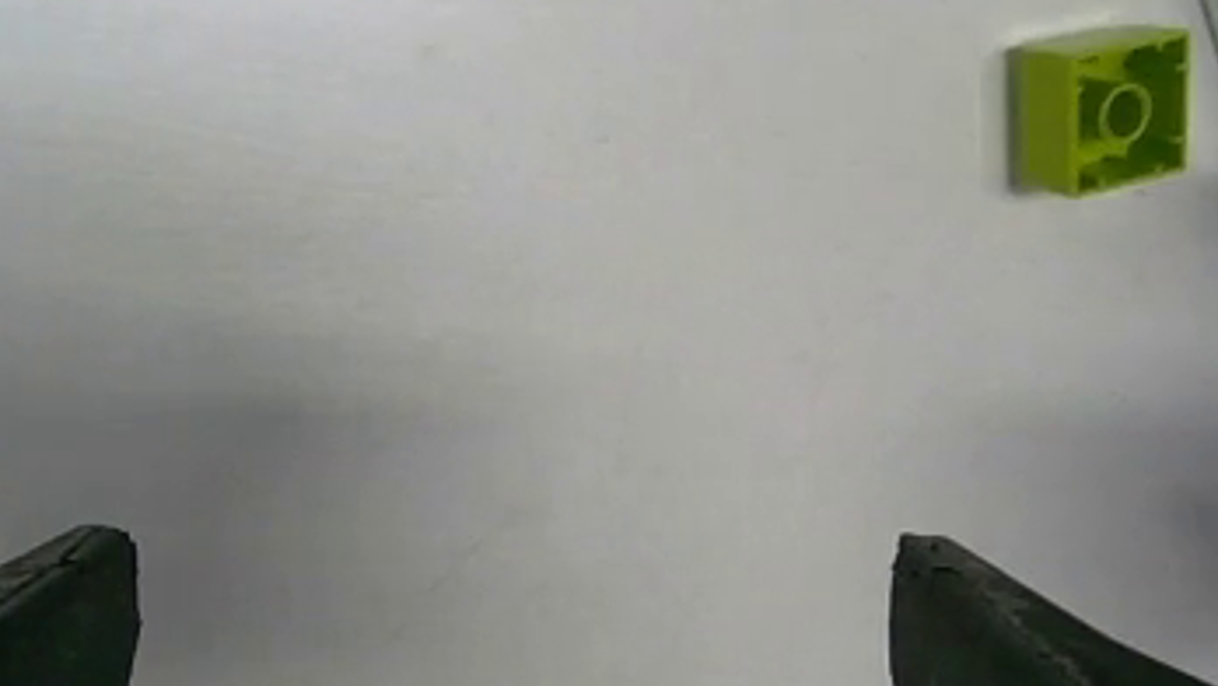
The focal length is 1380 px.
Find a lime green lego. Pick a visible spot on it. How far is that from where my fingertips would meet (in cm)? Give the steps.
Where the fingertips would meet: pixel (505, 563), depth ≈ 14.9 cm
Lime green lego: pixel (1107, 89), depth ≈ 29.6 cm
Ahead = object depth - fingertip depth = 29.6 - 14.9 = 14.7 cm
Right of the fingertips ≈ 12.5 cm
Down from the fingertips ≈ -8.6 cm
Total distance = √(ahead² + right² + down²) = √(14.7² + 12.5² + (-8.6)²) = 21.1 cm
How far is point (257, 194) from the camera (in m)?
0.26
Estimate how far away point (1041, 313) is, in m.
0.33
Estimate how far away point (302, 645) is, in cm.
29.7
